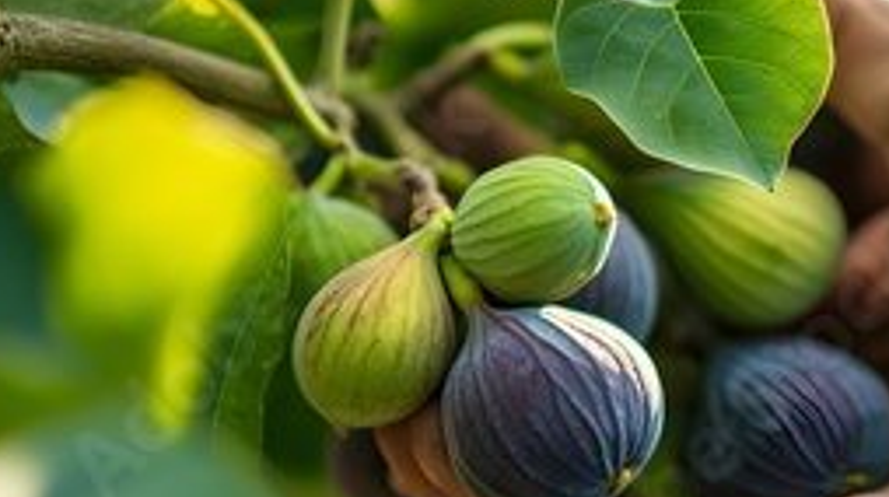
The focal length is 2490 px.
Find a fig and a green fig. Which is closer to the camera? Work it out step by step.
Fig: at (551, 411), depth ≈ 49.5 cm
Green fig: at (743, 243), depth ≈ 55.5 cm
Compare the depths: 49.5 < 55.5
Closer: fig
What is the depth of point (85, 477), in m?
0.619
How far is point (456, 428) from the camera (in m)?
0.502
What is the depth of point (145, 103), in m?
0.516
